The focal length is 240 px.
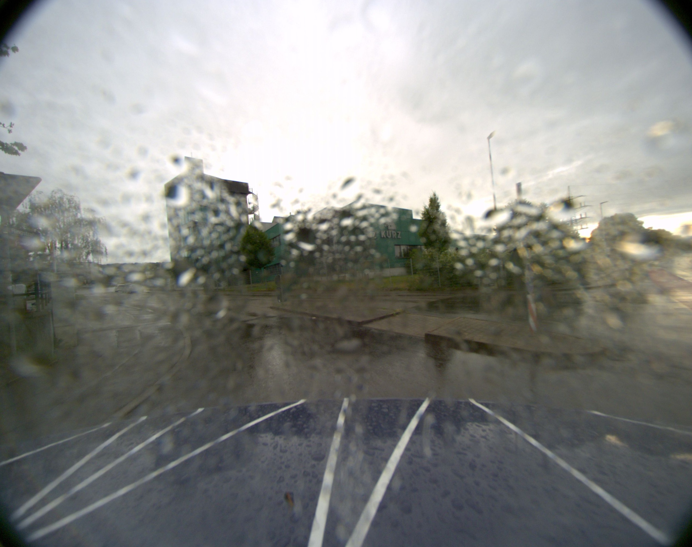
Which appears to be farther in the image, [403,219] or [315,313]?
[403,219]

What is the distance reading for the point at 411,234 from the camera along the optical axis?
28.6 m

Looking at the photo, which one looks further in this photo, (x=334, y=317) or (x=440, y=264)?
(x=440, y=264)

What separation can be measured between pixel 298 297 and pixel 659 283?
24.2 m

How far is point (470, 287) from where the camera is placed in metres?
17.2

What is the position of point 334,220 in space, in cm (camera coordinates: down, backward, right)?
(-675, -2947, -161)

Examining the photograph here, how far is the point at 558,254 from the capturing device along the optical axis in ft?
64.5

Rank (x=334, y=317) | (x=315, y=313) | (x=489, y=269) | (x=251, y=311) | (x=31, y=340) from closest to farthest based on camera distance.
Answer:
(x=31, y=340)
(x=334, y=317)
(x=315, y=313)
(x=251, y=311)
(x=489, y=269)

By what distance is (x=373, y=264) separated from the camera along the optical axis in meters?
26.5

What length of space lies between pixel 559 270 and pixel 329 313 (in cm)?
1869

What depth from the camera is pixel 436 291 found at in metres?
16.3

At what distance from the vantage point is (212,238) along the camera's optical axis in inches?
1828

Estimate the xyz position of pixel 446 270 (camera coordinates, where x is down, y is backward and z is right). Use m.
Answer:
(-0.41, -16.60, 6.76)

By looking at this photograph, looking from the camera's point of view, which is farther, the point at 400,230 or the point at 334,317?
the point at 400,230

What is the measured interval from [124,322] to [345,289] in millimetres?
12768

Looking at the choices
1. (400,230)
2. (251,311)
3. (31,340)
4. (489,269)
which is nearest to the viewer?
(31,340)

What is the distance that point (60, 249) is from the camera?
30.7m

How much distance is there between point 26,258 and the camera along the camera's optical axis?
426 cm

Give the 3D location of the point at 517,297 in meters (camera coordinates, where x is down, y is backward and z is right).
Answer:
(1.48, -16.77, 11.73)

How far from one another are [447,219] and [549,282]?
351 inches

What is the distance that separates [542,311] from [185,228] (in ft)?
176

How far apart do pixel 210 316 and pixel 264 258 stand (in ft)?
67.2

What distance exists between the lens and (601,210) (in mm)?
36465
